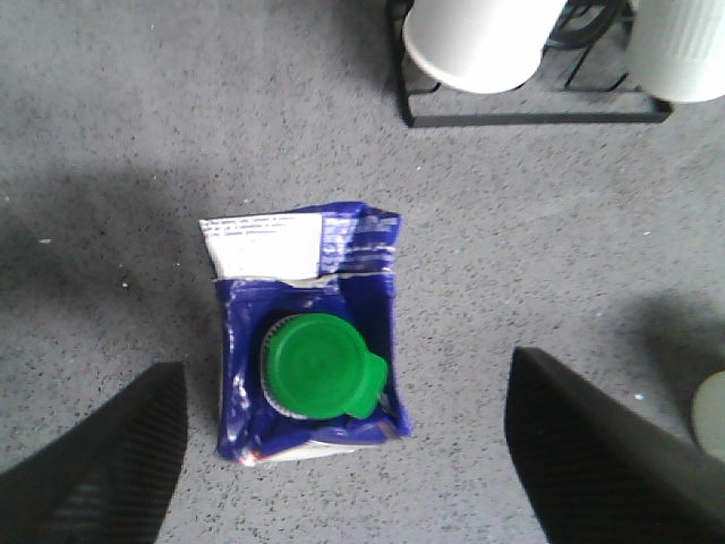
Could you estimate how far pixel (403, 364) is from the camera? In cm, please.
about 37.1 cm
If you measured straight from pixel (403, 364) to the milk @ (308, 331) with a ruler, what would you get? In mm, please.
about 209 mm
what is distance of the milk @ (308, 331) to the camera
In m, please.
about 0.174 m
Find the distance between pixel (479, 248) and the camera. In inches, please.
about 16.2 in
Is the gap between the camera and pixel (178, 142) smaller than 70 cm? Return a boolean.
true
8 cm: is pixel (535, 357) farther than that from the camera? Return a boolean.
true
